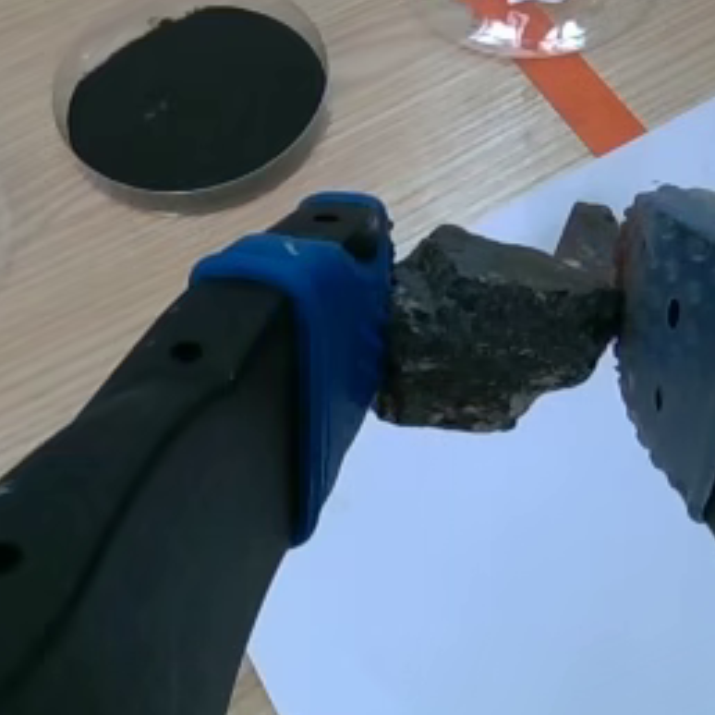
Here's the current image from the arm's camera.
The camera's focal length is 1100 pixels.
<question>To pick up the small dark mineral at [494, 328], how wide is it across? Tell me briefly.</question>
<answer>I'd put it at 1.1 inches.</answer>
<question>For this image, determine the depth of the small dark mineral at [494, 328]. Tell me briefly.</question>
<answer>Around 5.5 inches.</answer>
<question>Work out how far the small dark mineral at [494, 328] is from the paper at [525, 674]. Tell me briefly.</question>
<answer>Just about 6.0 inches.</answer>
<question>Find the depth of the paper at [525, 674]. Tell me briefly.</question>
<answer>That's 10.3 inches.</answer>
